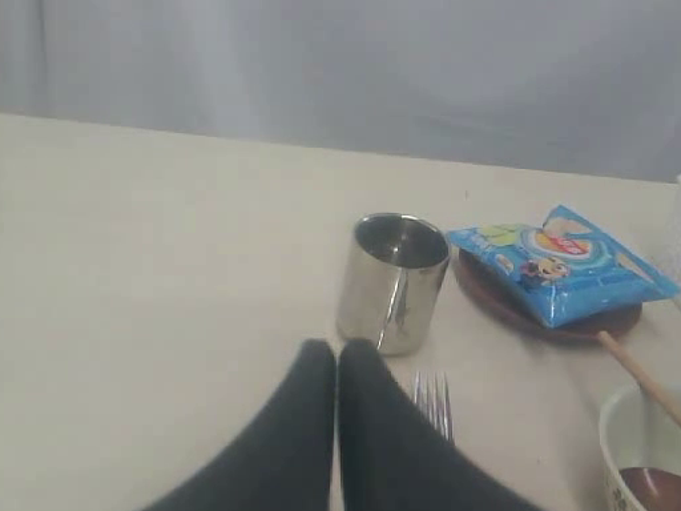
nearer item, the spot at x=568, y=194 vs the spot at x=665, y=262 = spot at x=665, y=262
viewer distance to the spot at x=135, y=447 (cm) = 37.8
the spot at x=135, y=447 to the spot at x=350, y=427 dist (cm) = 32.0
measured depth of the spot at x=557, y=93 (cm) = 111.0
